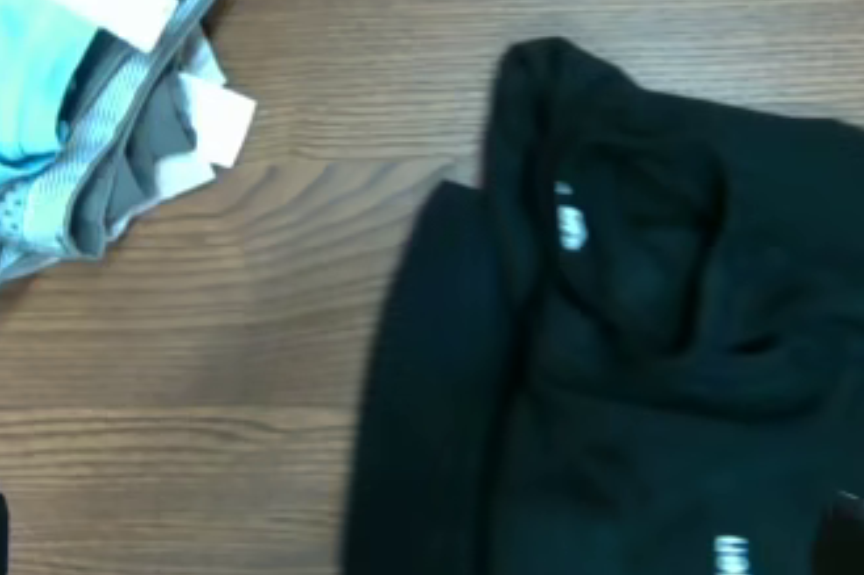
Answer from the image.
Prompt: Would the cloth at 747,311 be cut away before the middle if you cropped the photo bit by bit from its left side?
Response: no

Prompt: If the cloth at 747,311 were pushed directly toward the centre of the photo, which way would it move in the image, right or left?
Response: left

